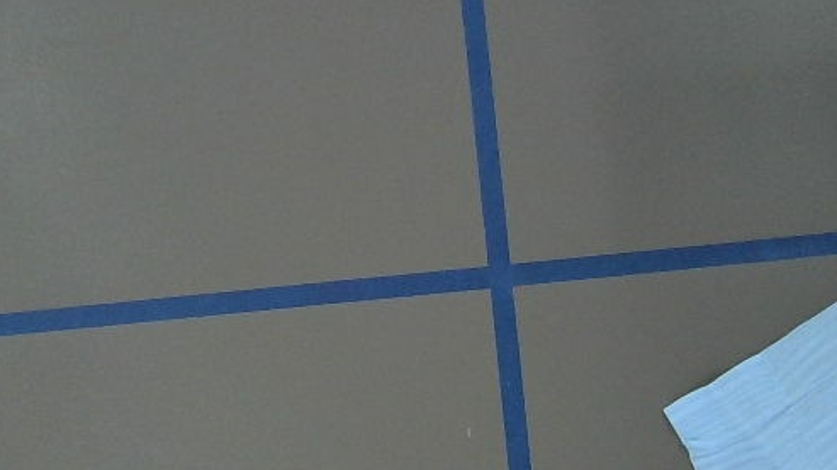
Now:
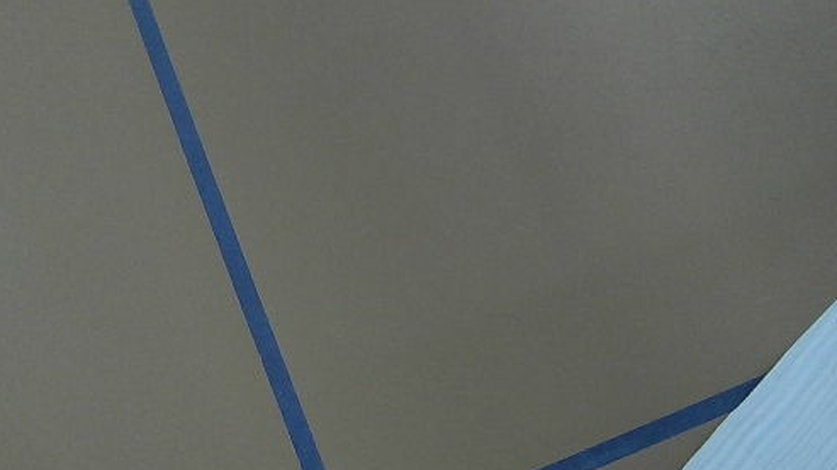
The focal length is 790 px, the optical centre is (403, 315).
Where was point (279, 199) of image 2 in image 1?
out of view
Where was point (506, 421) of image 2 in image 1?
[701, 186]
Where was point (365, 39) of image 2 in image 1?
out of view
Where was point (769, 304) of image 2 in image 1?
out of view
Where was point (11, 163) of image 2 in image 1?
out of view
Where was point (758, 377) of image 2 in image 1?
out of view
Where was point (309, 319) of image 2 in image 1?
[529, 24]
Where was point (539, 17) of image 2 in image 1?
out of view
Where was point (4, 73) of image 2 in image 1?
out of view
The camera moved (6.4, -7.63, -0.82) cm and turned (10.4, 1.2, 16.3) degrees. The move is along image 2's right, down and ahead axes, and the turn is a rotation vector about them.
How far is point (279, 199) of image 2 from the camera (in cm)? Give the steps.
Same point in image 1: out of view, so can't triangulate
Depth ≈ 39.3 cm
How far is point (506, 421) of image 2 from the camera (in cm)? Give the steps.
Same point in image 1: (701, 186)
Lens distortion: small
Corrected for the turn = (701, 186) rotated by (-10.4, -1.2, -16.3) degrees = (649, 255)
Shift in y = 255 − 421 = -166 px
Pixels from centre = 255 − 315 = -60 px
Depth = (focal length × move down − pixels from centre × move ahead) / shift = (790 × (-7.63) − (-60) × (-0.82)) / (-166) = (-6027.7 − 49.2) / (-166) = -6076.9 / (-166) = 36.6 cm
